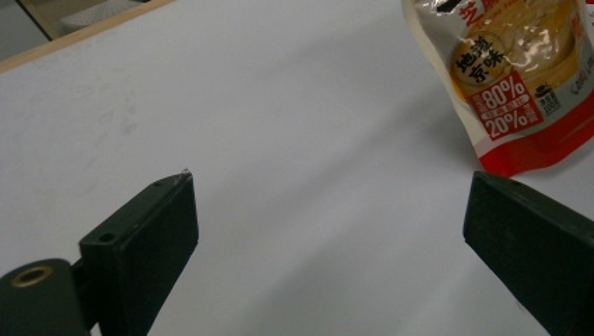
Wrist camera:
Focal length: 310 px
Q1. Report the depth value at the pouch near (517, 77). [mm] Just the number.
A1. 147

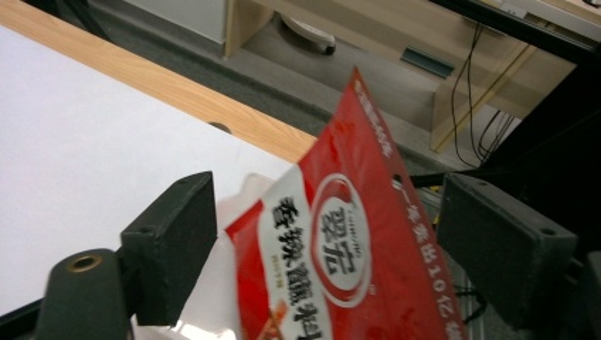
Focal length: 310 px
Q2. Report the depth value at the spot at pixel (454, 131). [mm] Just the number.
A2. 1401

